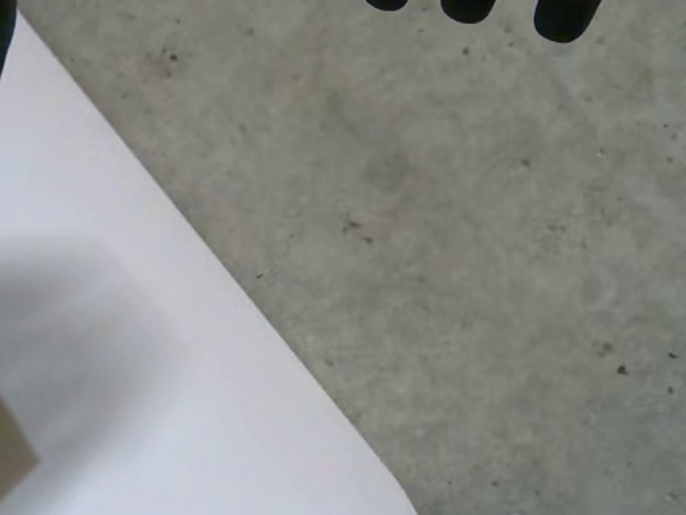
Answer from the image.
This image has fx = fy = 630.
The depth of the point at column 464, row 362 is 54.6 cm.
The point at column 281, row 461 lies at roughly 36.7 cm from the camera.
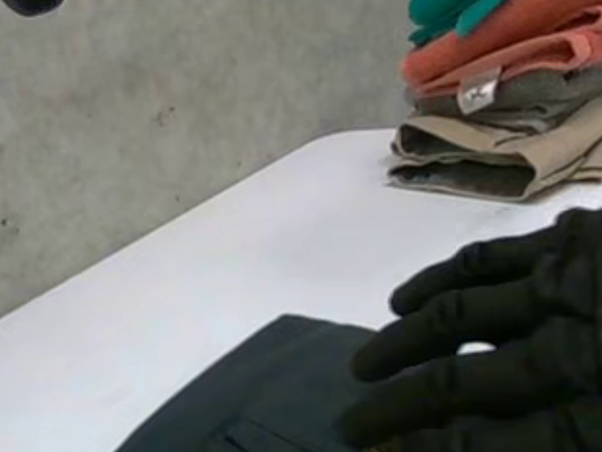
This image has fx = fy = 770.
The depth of the point at column 73, row 203 is 75.7 cm.
The point at column 4, row 258 lies at roughly 71.1 cm from the camera.
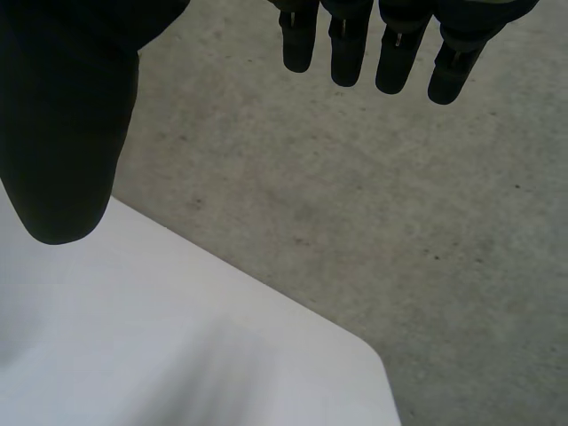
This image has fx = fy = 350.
The depth of the point at column 74, row 384 is 29.5 cm.
The point at column 148, row 171 lies at roughly 65.7 cm from the camera.
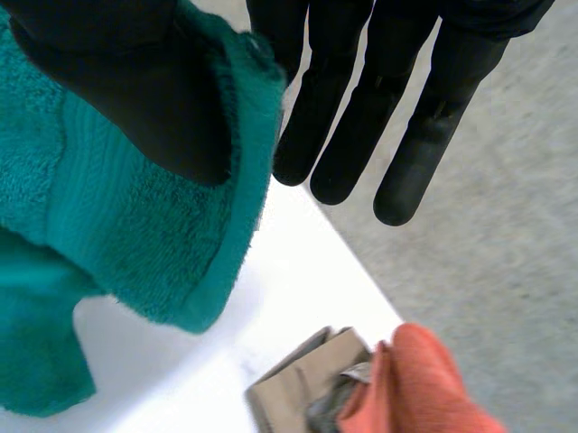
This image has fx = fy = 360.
The depth of the point at column 550, row 359 is 60.4 cm.
The point at column 264, row 363 lies at roughly 38.6 cm from the camera.
